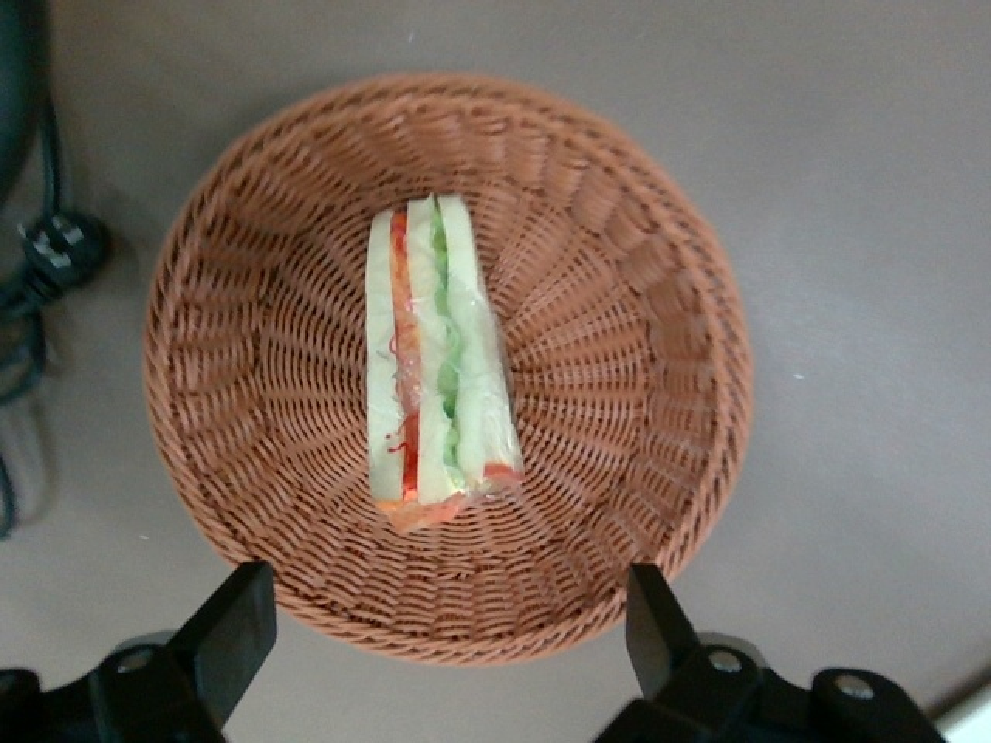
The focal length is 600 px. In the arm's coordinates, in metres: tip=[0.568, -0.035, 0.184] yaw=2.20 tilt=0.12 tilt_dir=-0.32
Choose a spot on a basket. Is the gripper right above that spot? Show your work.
Basket: pixel (635, 296)
Spot straight below the gripper: (479, 490)
Error right in the image ≈ 0.067 m
Error up in the image ≈ 0.059 m
Image right, in the arm's axes = (cos(yaw), sin(yaw)) = (cos(2.20), sin(2.20)) = (-0.589, 0.808)
Image up, in the arm's axes = (-sin(yaw), cos(yaw)) = (-0.808, -0.589)
Move = error right × image right + error up × image up = 0.067 × (-0.589, 0.808) + 0.059 × (-0.808, -0.589) = (-0.087, 0.019) m
New position = tip + move = (0.568, -0.035) + (-0.087, 0.019) = (0.481, -0.016) m
Length of the move = √((-0.087)² + 0.019²) = 0.089 m
Lined up (within 0.02 m)? 0.089 ≥ 0.02, so no
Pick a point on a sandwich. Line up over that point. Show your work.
Sandwich: pixel (431, 356)
Spot straight below the gripper: (479, 490)
Error right in the image ≈ -0.022 m
Error up in the image ≈ 0.042 m
Image right, in the arm's axes = (cos(yaw), sin(yaw)) = (cos(2.20), sin(2.20)) = (-0.589, 0.808)
Image up, in the arm's axes = (-sin(yaw), cos(yaw)) = (-0.808, -0.589)
Move = error right × image right + error up × image up = -0.022 × (-0.589, 0.808) + 0.042 × (-0.808, -0.589) = (-0.021, -0.043) m
New position = tip + move = (0.568, -0.035) + (-0.021, -0.043) = (0.547, -0.078) m
Length of the move = √((-0.021)² + (-0.043)²) = 0.048 m
Already lined up (within 0.02 m)? 0.048 ≥ 0.02, so no
